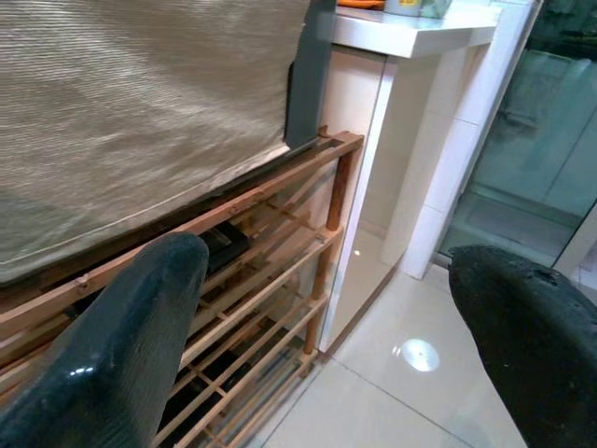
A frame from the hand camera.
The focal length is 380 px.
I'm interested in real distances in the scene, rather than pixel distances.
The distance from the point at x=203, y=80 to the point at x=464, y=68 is 744mm.
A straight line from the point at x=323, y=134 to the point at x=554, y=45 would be 749mm long.
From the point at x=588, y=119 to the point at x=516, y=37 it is 298mm.
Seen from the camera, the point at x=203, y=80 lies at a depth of 308mm.
